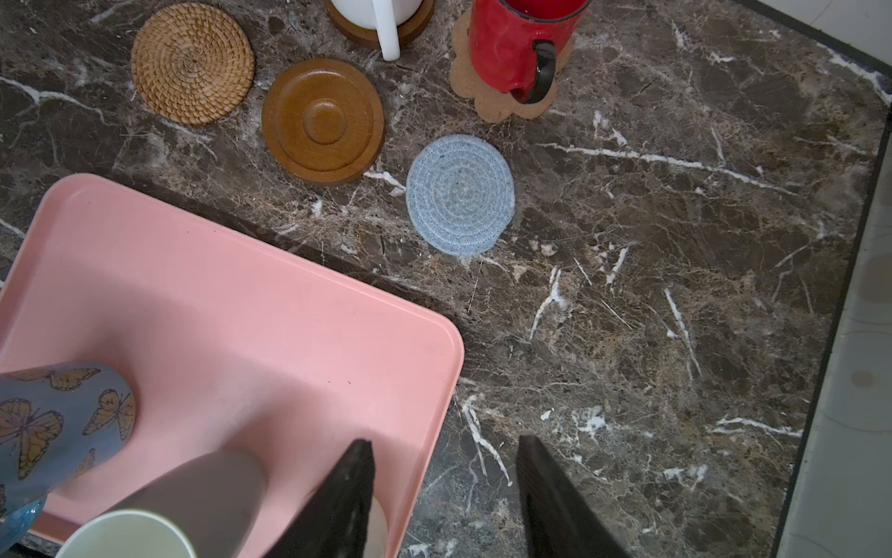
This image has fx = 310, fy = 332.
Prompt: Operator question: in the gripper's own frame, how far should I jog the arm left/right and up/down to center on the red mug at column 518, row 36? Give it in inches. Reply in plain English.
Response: To line the gripper up with the red mug at column 518, row 36 in its own frame, it should move 2.2 in right and 5.2 in up.

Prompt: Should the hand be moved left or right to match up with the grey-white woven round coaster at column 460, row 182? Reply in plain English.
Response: I'm going with right.

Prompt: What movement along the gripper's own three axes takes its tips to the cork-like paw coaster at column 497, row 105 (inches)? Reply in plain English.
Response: Roughly 2.1 in right, 3.6 in up and 10.9 in forward.

